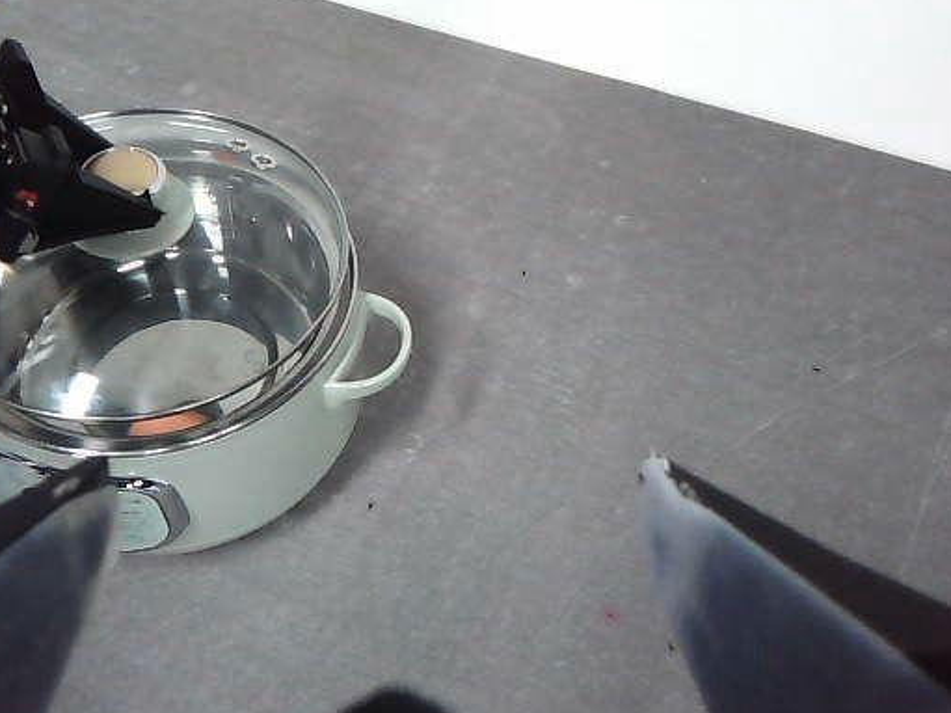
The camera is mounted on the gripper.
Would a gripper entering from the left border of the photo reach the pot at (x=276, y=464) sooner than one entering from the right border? yes
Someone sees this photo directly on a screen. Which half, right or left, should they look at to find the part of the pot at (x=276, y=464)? left
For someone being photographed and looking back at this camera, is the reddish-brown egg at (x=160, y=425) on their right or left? right
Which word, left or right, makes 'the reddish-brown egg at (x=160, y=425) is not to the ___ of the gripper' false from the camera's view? left
